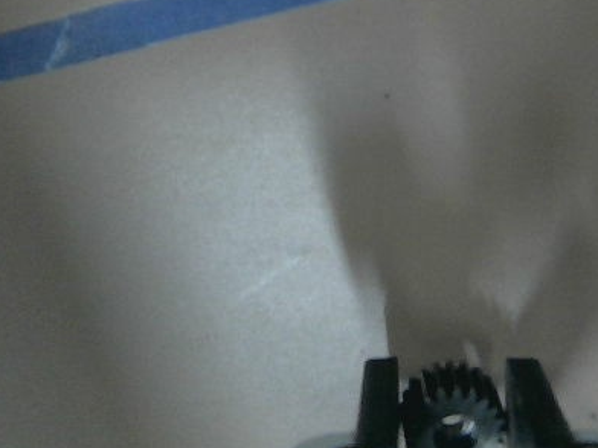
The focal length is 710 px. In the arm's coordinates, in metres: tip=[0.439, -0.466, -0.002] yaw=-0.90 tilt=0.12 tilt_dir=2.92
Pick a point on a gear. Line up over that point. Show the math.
Gear: pixel (452, 406)
Going straight down, the gripper lands at: (451, 402)
Gap right in the picture ≈ 0.001 m
Gap up in the picture ≈ 0.008 m
Picture right, in the arm's axes = (cos(yaw), sin(yaw)) = (cos(-0.90), sin(-0.90)) = (0.622, -0.783)
Picture up, in the arm's axes = (-sin(yaw), cos(yaw)) = (0.783, 0.622)
Move = gap right × picture right + gap up × picture up = 0.001 × (0.622, -0.783) + 0.008 × (0.783, 0.622) = (0.007, 0.004) m
Target = tip + move = (0.439, -0.466) + (0.007, 0.004) = (0.446, -0.462) m
Length of the move = √(0.007² + 0.004²) = 0.008 m
Already lined up (within 0.02 m)? 0.008 < 0.02, so yes
